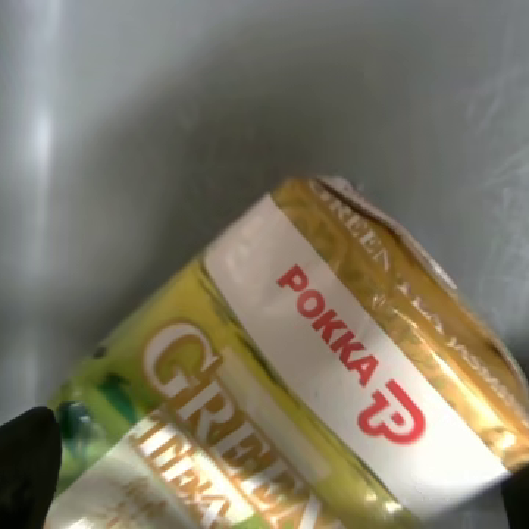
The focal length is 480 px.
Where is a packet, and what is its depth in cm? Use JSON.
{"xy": [301, 397], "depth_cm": 7.6}
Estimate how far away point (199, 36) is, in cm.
11.2
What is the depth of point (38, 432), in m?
0.085
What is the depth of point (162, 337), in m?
0.083
